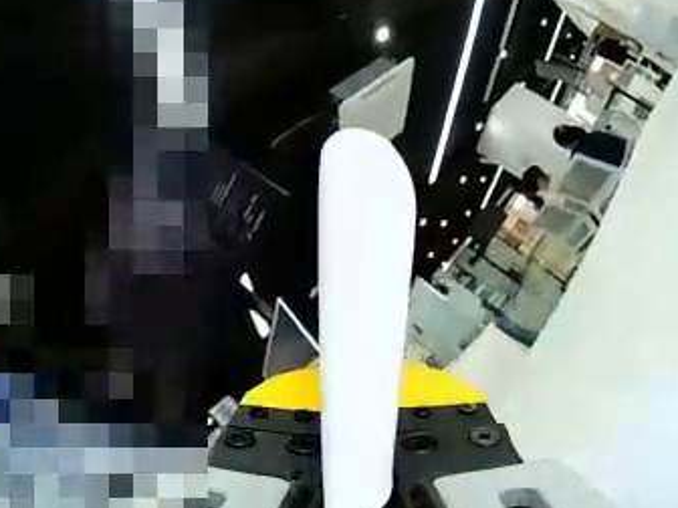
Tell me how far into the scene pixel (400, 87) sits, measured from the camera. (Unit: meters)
Approximately 3.375 m.
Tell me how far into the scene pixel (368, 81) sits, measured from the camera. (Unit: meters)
Approximately 3.136 m.
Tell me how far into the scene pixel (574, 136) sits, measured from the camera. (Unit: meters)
Approximately 2.473 m.
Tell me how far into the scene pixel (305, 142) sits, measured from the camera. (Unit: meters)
Approximately 3.337 m.
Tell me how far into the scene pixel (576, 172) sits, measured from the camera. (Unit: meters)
Approximately 2.486 m.
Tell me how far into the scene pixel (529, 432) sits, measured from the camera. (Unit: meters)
Approximately 0.329 m.
